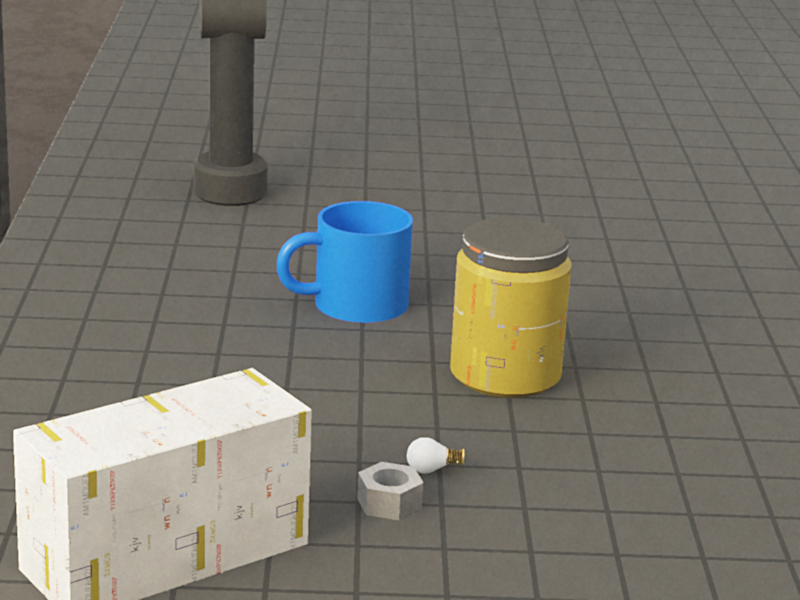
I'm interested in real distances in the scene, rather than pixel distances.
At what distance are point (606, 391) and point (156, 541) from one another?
435mm

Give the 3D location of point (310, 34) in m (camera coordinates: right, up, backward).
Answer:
(-0.112, 0.331, -2.304)

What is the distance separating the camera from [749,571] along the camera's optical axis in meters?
1.182

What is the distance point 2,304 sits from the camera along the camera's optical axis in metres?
1.510

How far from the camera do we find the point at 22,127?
4302 millimetres

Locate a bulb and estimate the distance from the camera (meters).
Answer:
[431, 455], 1.268 meters

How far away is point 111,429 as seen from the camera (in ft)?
3.644

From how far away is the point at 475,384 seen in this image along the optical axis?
1.393m

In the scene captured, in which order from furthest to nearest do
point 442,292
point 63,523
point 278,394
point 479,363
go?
point 442,292, point 479,363, point 278,394, point 63,523

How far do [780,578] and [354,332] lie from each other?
447 mm

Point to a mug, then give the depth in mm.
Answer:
[356, 261], 1489 mm

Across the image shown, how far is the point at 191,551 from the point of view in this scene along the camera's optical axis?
3.708 feet

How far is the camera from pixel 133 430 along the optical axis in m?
1.111

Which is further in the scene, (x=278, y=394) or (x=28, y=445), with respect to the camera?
(x=278, y=394)

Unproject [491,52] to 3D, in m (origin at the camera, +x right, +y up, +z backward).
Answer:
(0.112, 0.303, -2.267)

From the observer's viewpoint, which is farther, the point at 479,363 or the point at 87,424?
the point at 479,363

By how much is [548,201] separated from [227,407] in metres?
0.713

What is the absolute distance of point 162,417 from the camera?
3.701ft

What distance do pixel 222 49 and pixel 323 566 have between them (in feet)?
2.201
